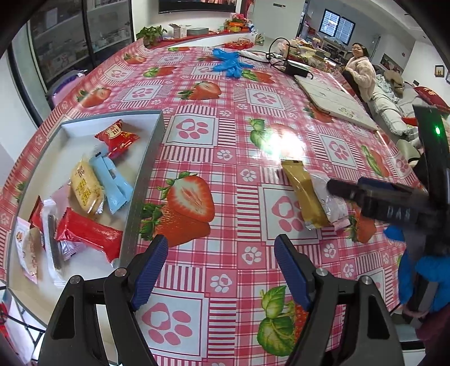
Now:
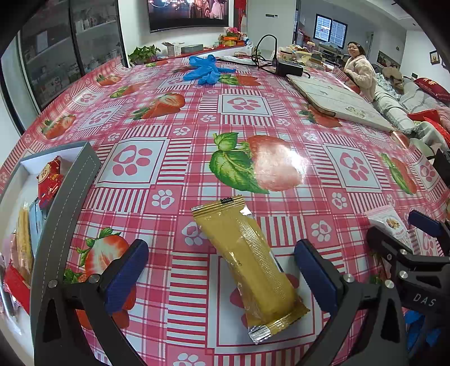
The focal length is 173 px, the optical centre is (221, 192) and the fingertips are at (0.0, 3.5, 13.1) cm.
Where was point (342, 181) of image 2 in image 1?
[329, 158]
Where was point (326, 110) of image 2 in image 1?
[323, 109]
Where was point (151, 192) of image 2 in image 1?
[215, 151]
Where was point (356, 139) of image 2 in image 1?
[343, 132]
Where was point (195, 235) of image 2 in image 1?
[248, 176]
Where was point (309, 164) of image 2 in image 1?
[309, 145]
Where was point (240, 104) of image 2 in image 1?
[262, 98]
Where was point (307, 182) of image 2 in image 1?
[307, 155]
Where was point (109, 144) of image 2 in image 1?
[166, 116]
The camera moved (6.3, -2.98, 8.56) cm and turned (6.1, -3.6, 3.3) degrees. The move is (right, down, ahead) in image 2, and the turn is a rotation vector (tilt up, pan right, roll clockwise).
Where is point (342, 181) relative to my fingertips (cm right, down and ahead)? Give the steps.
Same point in image 1: (329, 158)
Lens distortion: too large to triangulate
Depth by eye ≈ 14.6 cm
Right of the camera ≈ 12.4 cm
Down from the camera ≈ -1.1 cm
From the fingertips = (right, down, depth) - fingertips = (12.4, -1.1, 14.6) - (0.0, 3.5, 13.1) = (12.4, -4.6, 1.5) cm
If I closed now, would that point be between the fingertips? no
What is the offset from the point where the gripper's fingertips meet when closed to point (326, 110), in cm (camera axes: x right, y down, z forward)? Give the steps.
Same point in image 1: (323, 109)
Lens distortion: too large to triangulate
Depth by eye ≈ 22.3 cm
Right of the camera ≈ 17.2 cm
Down from the camera ≈ -13.4 cm
From the fingertips = (right, down, depth) - fingertips = (17.2, -13.4, 22.3) - (0.0, 3.5, 13.1) = (17.2, -16.9, 9.2) cm
If I closed now, would that point be between the fingertips? no
